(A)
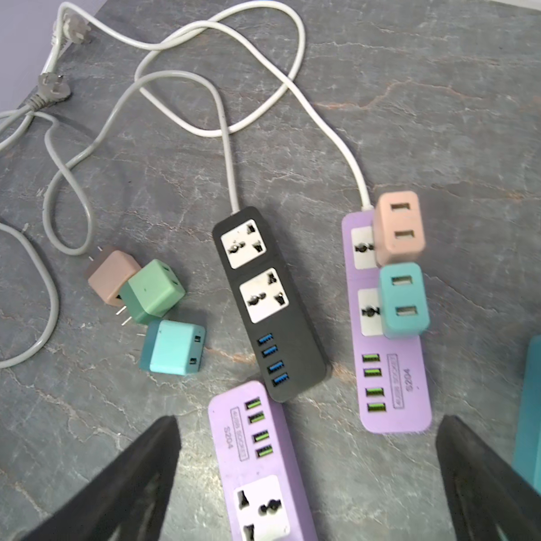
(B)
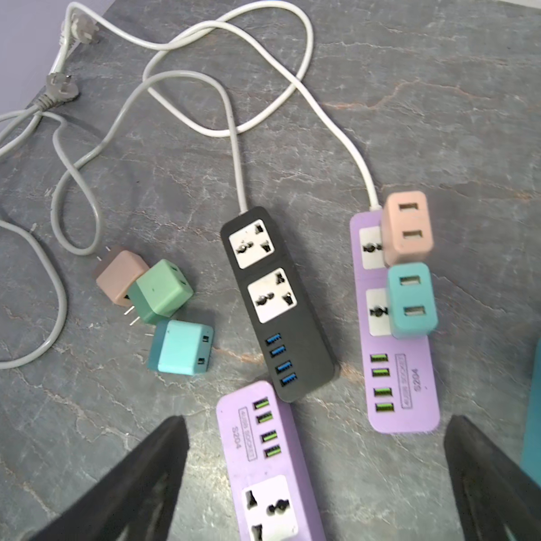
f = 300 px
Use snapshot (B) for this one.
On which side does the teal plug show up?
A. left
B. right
A

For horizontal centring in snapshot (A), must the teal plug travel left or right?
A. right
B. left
A

